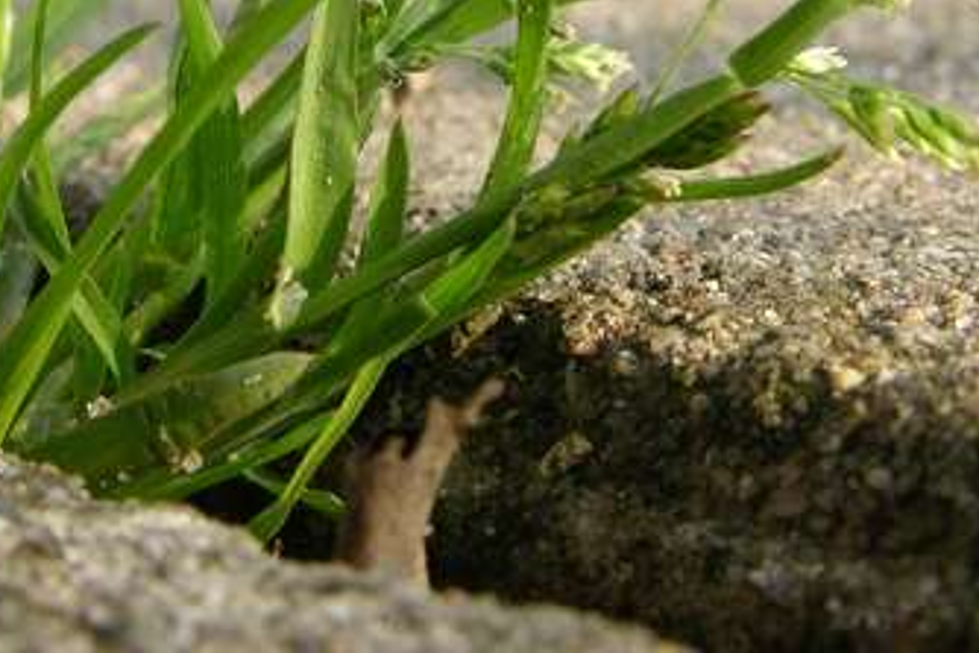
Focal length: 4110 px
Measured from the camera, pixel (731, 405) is 10 inches away.
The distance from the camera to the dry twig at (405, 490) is 9 inches.
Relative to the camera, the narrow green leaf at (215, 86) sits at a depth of 9 inches.
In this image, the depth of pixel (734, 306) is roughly 10 inches.
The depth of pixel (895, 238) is 11 inches.
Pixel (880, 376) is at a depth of 10 inches.
